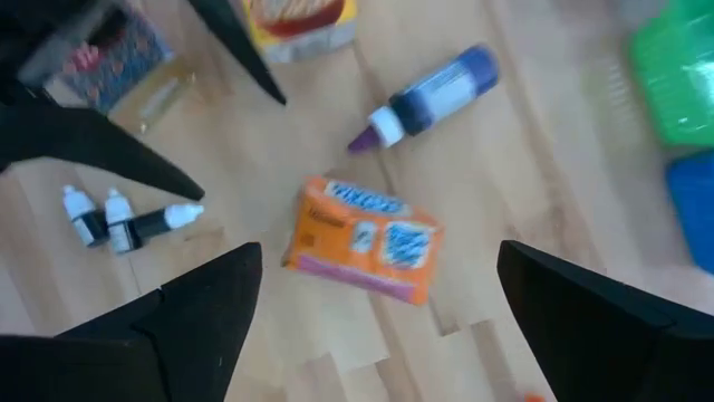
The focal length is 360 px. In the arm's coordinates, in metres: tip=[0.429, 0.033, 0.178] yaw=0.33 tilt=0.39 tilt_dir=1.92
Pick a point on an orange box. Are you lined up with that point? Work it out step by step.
Orange box: at (365, 245)
Going straight down, the gripper lands at: (381, 246)
Offset right in the image: about -0.007 m
Offset up in the image: about 0.000 m
Image right, in the arm's axes = (cos(yaw), sin(yaw)) = (cos(0.33), sin(0.33)) = (0.946, 0.324)
Image up, in the arm's axes = (-sin(yaw), cos(yaw)) = (-0.324, 0.946)
Move = offset right * image right + offset up * image up = -0.007 * (0.946, 0.324) + 0.000 * (-0.324, 0.946) = (-0.007, -0.002) m
Target = tip + move = (0.429, 0.033) + (-0.007, -0.002) = (0.422, 0.031) m
Distance to move = sqrt((-0.007)^2 + (-0.002)^2) = 0.007 m
Lined up (within 0.02 m)? 0.007 < 0.02, so yes
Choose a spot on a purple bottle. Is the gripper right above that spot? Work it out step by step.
Purple bottle: at (430, 101)
Going straight down, the gripper lands at: (381, 246)
Offset right in the image: about 0.039 m
Offset up in the image: about 0.093 m
Image right, in the arm's axes = (cos(yaw), sin(yaw)) = (cos(0.33), sin(0.33)) = (0.946, 0.324)
Image up, in the arm's axes = (-sin(yaw), cos(yaw)) = (-0.324, 0.946)
Move = offset right * image right + offset up * image up = 0.039 * (0.946, 0.324) + 0.093 * (-0.324, 0.946) = (0.007, 0.101) m
Target = tip + move = (0.429, 0.033) + (0.007, 0.101) = (0.436, 0.134) m
Distance to move = sqrt(0.007^2 + 0.101^2) = 0.101 m
Lined up (within 0.02 m)? 0.101 >= 0.02, so no
